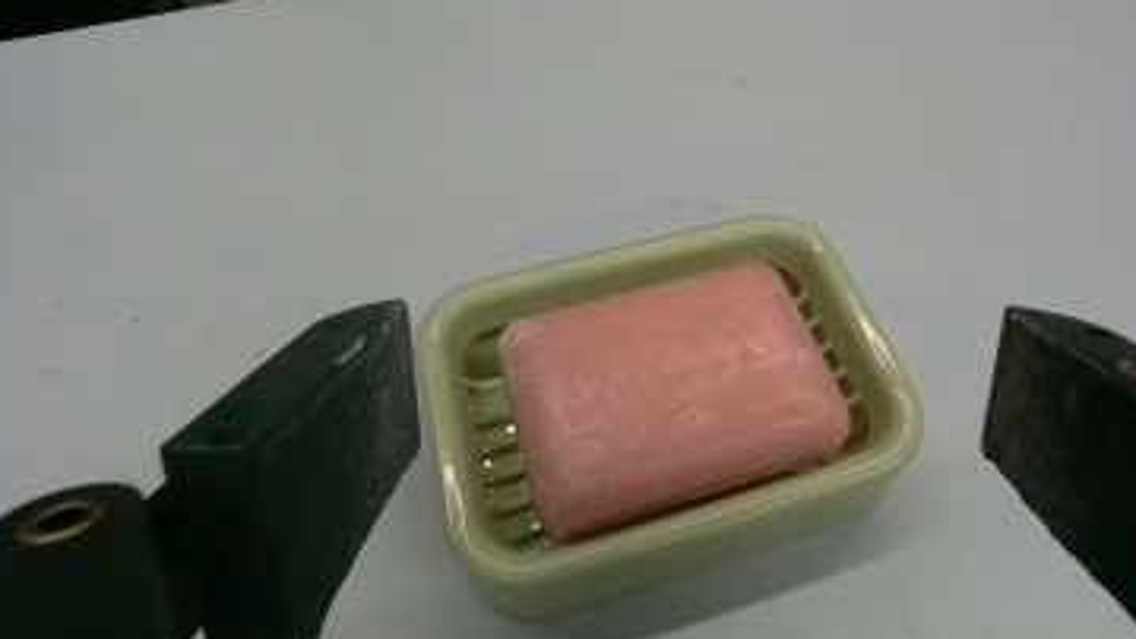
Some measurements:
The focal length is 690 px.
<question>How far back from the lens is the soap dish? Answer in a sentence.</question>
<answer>The depth is 15.6 cm.</answer>
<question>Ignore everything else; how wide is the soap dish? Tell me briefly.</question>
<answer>Close to 11.9 cm.</answer>
